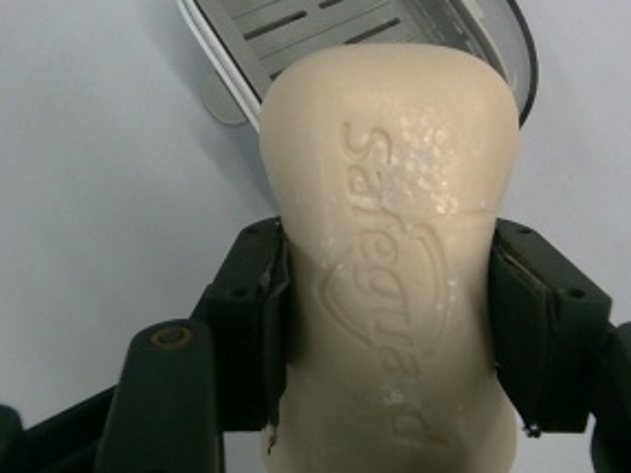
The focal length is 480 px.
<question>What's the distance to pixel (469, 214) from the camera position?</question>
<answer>Roughly 8.0cm from the viewpoint.</answer>
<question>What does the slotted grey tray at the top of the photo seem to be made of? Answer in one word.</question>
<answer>Plastic</answer>
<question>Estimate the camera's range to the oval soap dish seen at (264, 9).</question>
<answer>15.5cm.</answer>
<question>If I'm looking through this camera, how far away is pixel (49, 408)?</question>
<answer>19.1cm, roughly.</answer>
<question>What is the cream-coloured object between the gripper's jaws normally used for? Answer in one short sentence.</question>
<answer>It is normally used for washing the hands and body.</answer>
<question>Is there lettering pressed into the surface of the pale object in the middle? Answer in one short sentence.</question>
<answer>Yes, there is lettering pressed into its surface.</answer>
